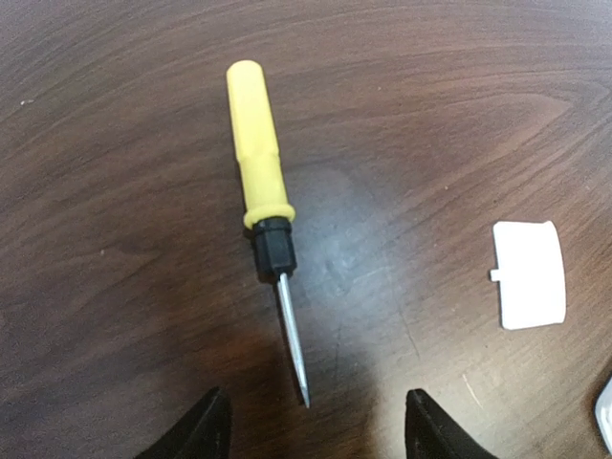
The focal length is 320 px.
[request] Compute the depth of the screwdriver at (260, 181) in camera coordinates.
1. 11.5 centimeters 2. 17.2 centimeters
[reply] 1. 11.5 centimeters
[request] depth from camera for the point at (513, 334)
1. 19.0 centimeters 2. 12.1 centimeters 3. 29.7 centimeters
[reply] 2. 12.1 centimeters
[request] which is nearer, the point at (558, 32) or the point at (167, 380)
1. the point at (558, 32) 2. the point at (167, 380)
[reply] 2. the point at (167, 380)
